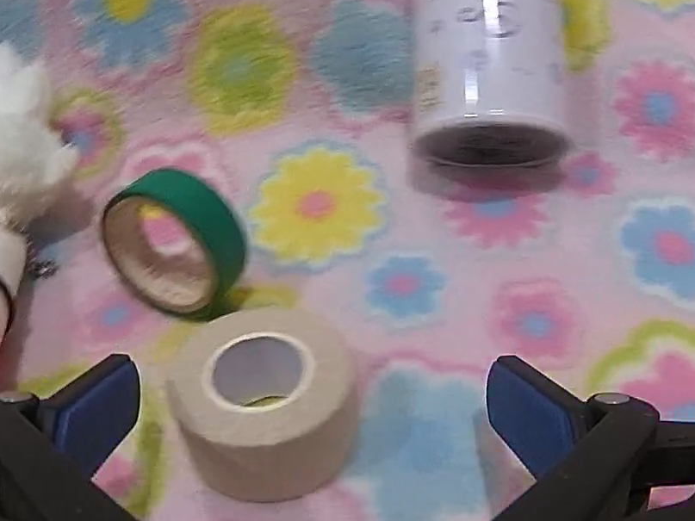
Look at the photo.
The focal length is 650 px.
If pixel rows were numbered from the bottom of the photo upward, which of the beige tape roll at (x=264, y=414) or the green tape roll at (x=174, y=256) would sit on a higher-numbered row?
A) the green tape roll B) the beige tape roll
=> A) the green tape roll
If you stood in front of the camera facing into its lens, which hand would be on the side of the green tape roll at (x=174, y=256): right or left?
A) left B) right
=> B) right
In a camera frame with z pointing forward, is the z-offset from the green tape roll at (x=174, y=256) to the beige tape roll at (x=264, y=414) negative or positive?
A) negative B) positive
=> A) negative
